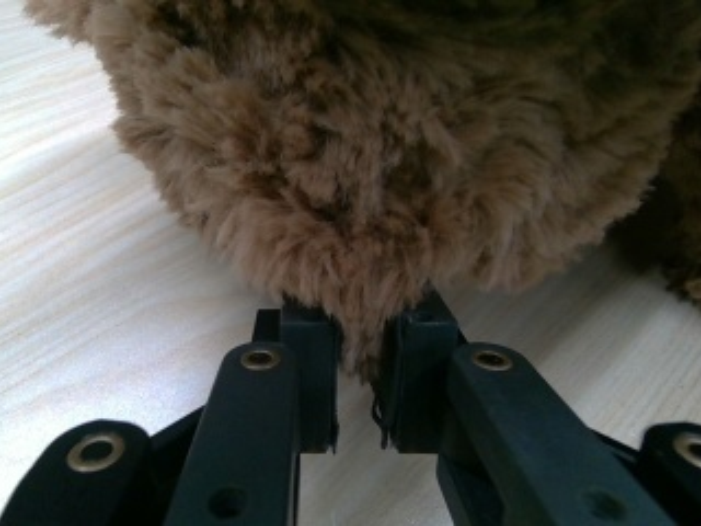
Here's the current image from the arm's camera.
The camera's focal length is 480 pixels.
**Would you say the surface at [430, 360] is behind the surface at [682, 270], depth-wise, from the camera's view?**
no

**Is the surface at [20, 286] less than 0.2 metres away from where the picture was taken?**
yes

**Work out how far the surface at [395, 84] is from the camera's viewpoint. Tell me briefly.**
Roughly 0.072 metres.

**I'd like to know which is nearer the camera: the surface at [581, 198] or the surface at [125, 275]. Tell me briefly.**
Pretty sure it's the surface at [581, 198].

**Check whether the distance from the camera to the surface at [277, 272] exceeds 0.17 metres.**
no

